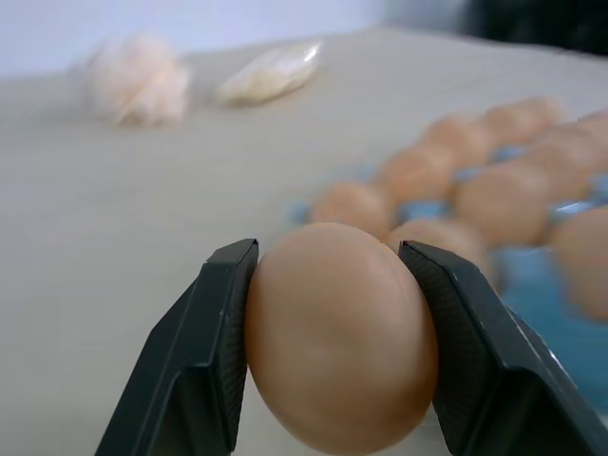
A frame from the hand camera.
1. how far between the egg seen at (336, 336) and pixel (335, 229)
approx. 1.0 in
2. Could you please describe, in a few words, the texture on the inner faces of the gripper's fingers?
Fine ridges
3. Give me the range from the camera to the egg seen at (336, 336).
approx. 2.8 in
4. From the camera, how far is pixel (375, 208)?
approx. 7.0 in
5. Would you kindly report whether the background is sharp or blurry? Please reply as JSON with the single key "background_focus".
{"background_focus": "blurry"}
6. Based on this photo, what's the distance between pixel (375, 208) and pixel (502, 320)?
approx. 4.6 in
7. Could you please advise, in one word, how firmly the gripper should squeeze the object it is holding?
Gently
